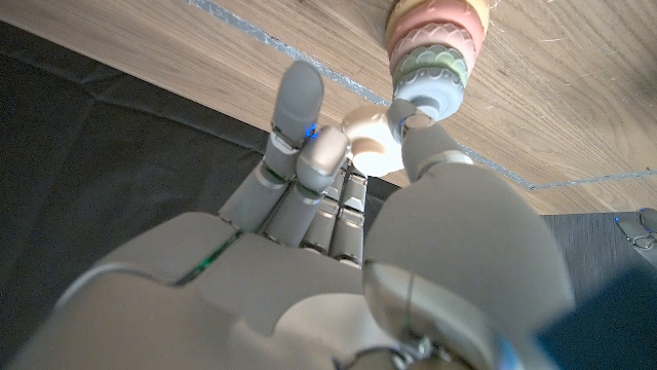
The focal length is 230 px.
Need the closer of the spot at pixel column 416, row 87 and the spot at pixel column 299, row 43 to the camera. Use a full sentence.

Depth-wise, of the spot at pixel column 416, row 87 and the spot at pixel column 299, row 43, the nearer is the spot at pixel column 416, row 87.

What's the z-distance of the spot at pixel column 256, row 36 from the camera? Use a full sentence.

In camera coordinates, the spot at pixel column 256, row 36 has a depth of 28.4 cm.

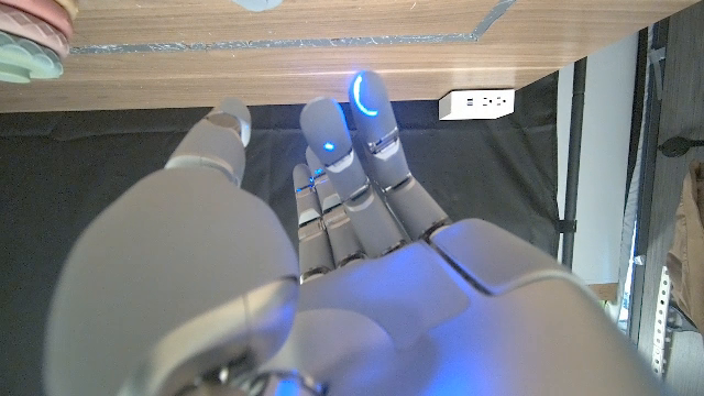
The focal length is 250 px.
Need the closer of the spot at pixel column 198, row 100 and the spot at pixel column 585, row 157 to the camera. Use a full sentence.

Depth-wise, of the spot at pixel column 198, row 100 and the spot at pixel column 585, row 157, the nearer is the spot at pixel column 198, row 100.

What's the z-distance of the spot at pixel column 575, row 29 from the camera? Use a full sentence.

In camera coordinates, the spot at pixel column 575, row 29 has a depth of 31.5 cm.

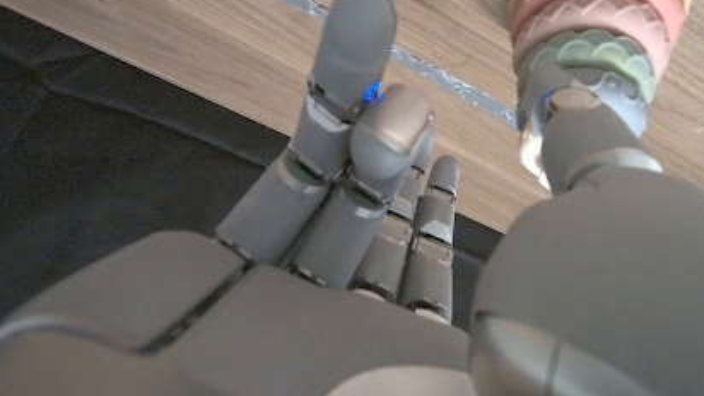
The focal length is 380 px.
Need the closer of the spot at pixel column 668, row 23 and the spot at pixel column 76, row 50 to the camera. Use a full sentence.

Depth-wise, of the spot at pixel column 668, row 23 and the spot at pixel column 76, row 50, the nearer is the spot at pixel column 668, row 23.

What's the z-distance of the spot at pixel column 699, row 77 from the camera? Use a full sentence.

In camera coordinates, the spot at pixel column 699, row 77 has a depth of 22.0 cm.

